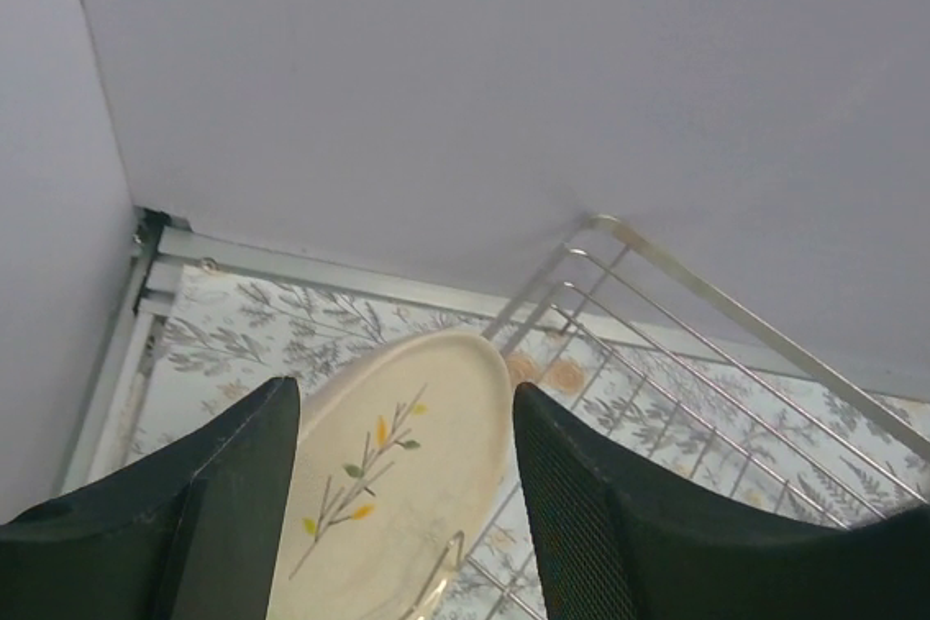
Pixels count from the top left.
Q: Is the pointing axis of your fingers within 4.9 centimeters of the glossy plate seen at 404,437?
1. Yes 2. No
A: 2
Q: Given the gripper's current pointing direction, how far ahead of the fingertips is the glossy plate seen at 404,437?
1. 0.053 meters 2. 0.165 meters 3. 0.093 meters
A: 1
